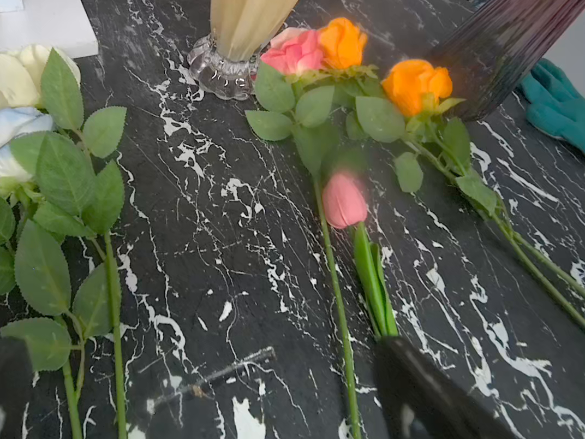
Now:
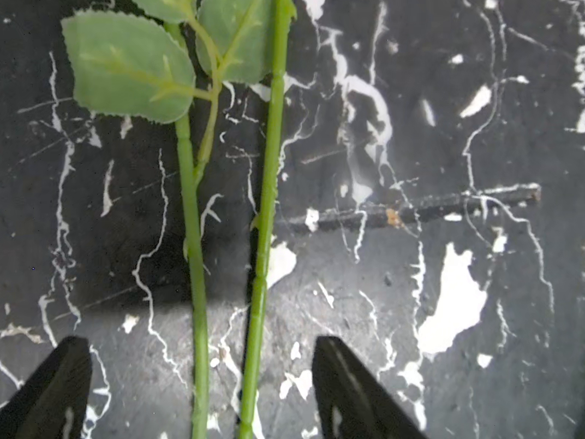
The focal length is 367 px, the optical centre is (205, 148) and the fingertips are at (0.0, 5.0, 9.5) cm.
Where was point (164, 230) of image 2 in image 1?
out of view
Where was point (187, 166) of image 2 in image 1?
[70, 391]
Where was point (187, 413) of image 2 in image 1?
out of view
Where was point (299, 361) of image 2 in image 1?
out of view
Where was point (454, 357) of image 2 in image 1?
out of view
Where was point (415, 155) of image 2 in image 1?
[201, 349]
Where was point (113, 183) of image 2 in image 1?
[28, 418]
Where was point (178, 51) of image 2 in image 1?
[60, 328]
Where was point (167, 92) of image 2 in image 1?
[56, 351]
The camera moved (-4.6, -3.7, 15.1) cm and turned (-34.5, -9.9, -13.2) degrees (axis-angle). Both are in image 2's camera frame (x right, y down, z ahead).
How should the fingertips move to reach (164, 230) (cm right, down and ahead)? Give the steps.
Same point in image 1: out of view, so can't triangulate
Depth ≈ 13.2 cm
Right of the camera ≈ -1.5 cm
Down from the camera ≈ 2.8 cm
From the fingertips = (right, down, depth) - fingertips = (-1.5, 2.8, 13.2) - (0.0, 5.0, 9.5) = (-1.5, -2.2, 3.7) cm
Between the fingers? no
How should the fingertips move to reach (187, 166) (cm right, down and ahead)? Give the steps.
Same point in image 1: (70, 391)
Lens distortion: small
Corrected for the turn = (70, 391) rotated by (34.5, 9.9, 13.2) degrees = (135, 116)
Disparity in x = 135 - 187 = -52 px
Pixels from centre = 135 - 205 = -70 px
Depth = (focal length · move right - pixels from centre · move ahead) / disparity = (367 · (-4.6) - (-70) · 15.1) / (-52) = (-1688.2 - (-1057)) / (-52) = -631.2 / (-52) = 12.1 cm
Right of the camera = (x - centre x) · depth / focal length = (187 - 205) · 12.1 / 367 = -0.6 cm
Down from the camera = (y - centre y) · depth / focal length = (166 - 148) · 12.1 / 367 = 0.6 cm
From the fingertips = (right, down, depth) - fingertips = (-0.6, 0.6, 12.1) - (0.0, 5.0, 9.5) = (-0.6, -4.4, 2.6) cm
Between the fingers? no
